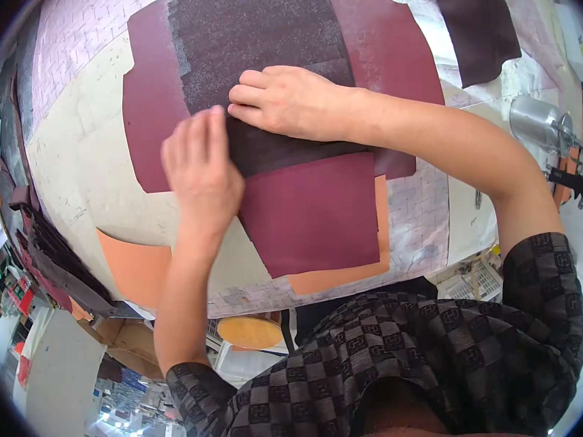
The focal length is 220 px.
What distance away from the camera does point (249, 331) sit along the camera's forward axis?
2.654 feet

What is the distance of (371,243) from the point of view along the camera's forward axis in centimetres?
38.4

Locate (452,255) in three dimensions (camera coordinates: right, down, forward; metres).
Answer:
(0.396, 0.092, 0.444)

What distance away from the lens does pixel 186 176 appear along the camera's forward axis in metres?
0.24

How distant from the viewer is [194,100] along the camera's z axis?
25.6cm

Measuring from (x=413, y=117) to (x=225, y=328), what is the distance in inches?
37.62

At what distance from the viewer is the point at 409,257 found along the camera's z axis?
1.419 feet

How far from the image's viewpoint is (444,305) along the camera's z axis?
197 mm

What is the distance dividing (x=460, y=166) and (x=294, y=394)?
30.1cm

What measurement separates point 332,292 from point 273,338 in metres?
0.56

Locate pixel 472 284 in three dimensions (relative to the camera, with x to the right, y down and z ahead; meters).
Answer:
(1.615, 0.601, 1.454)

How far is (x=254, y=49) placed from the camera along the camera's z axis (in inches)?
8.84

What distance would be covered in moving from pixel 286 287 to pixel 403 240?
267mm

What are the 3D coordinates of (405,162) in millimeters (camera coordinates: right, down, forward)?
(182, -91, 319)

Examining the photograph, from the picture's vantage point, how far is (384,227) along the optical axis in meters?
0.39

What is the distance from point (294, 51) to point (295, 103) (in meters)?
0.10

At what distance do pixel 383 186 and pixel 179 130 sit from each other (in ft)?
1.03

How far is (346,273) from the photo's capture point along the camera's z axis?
1.768 feet
